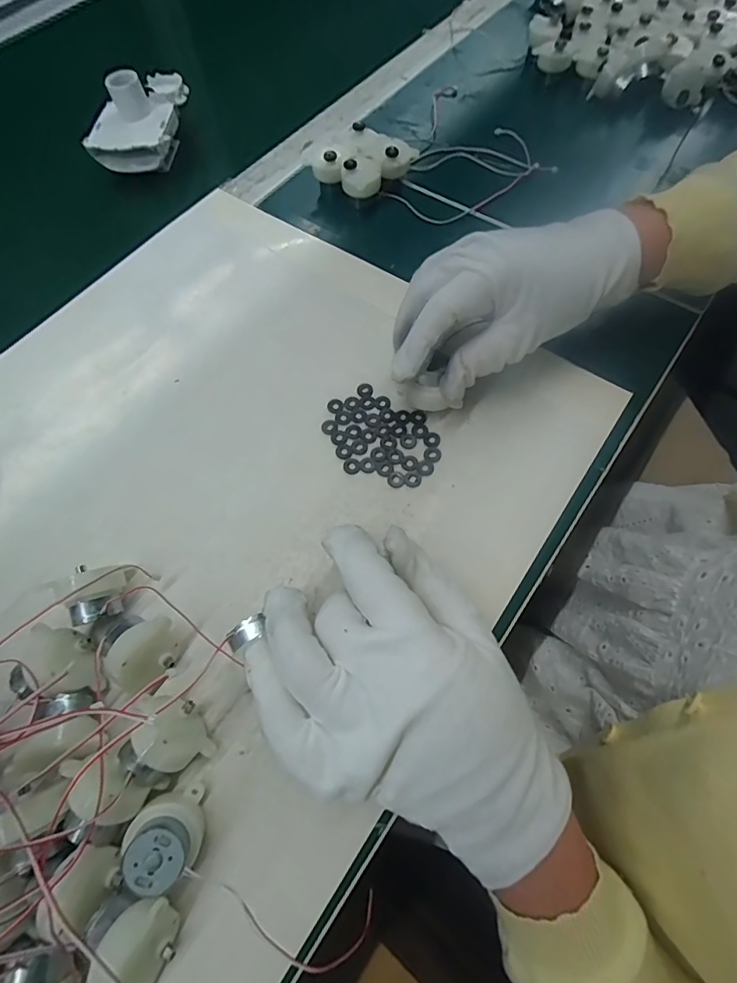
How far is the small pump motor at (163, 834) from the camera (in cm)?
19.5
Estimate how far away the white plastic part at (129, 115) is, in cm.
39.3
